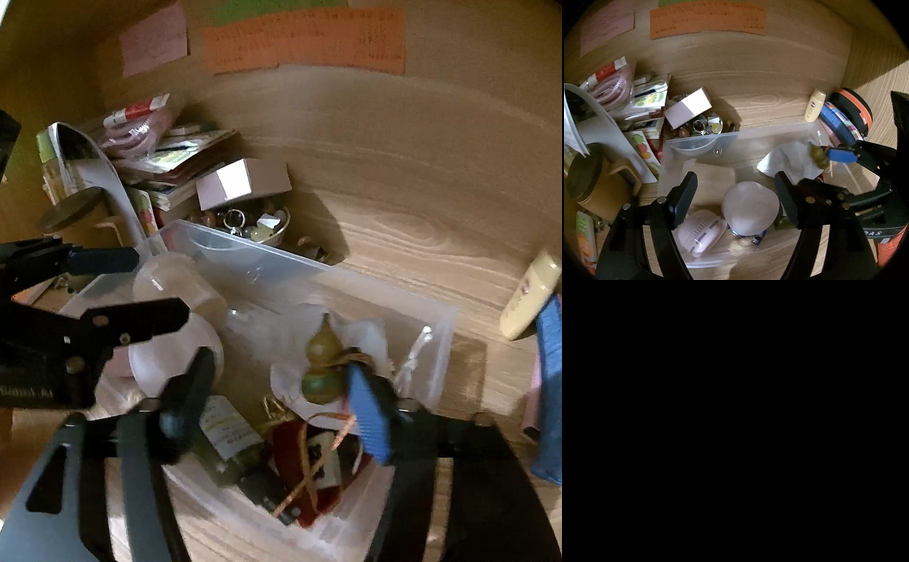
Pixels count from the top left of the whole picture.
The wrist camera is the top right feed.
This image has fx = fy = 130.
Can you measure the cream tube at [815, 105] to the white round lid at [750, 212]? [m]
0.315 metres
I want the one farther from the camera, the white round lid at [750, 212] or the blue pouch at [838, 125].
Probably the blue pouch.
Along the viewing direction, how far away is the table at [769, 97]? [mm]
298 millimetres from the camera.
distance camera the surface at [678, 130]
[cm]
Roughly 20.0 centimetres from the viewpoint.
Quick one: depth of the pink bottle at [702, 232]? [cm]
10.1 centimetres or so.
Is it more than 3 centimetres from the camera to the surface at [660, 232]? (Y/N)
Y
